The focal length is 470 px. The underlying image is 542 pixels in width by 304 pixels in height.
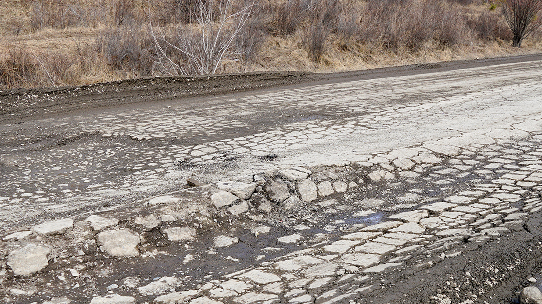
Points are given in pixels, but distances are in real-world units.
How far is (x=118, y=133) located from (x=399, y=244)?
448 centimetres

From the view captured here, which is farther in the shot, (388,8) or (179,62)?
(388,8)

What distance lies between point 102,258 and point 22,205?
4.36 ft

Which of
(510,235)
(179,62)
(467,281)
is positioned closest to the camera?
(467,281)

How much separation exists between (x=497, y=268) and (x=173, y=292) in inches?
83.0

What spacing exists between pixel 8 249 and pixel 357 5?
17.3 metres

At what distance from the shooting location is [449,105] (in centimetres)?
804

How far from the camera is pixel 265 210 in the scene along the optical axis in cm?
411

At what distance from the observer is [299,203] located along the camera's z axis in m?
4.28

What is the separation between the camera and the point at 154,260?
3.39m

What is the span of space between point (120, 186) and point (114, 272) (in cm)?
152

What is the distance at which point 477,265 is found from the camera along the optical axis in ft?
9.79

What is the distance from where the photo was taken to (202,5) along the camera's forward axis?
12.7 meters

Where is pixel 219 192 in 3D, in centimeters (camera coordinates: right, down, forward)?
(-45, 35, 416)

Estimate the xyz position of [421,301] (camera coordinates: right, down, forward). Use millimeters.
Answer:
(871, 869, 2630)

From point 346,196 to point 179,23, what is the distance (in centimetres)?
1064

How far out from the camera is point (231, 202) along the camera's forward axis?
4.08 metres

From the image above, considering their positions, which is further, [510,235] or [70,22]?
[70,22]

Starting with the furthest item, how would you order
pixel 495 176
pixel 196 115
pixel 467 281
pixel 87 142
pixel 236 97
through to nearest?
pixel 236 97, pixel 196 115, pixel 87 142, pixel 495 176, pixel 467 281

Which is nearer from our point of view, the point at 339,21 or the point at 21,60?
the point at 21,60

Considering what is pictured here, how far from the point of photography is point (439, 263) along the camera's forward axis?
9.92ft

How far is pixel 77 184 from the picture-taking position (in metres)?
4.74

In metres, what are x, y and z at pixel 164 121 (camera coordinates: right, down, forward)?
(-1.60, -0.46, 7.27)
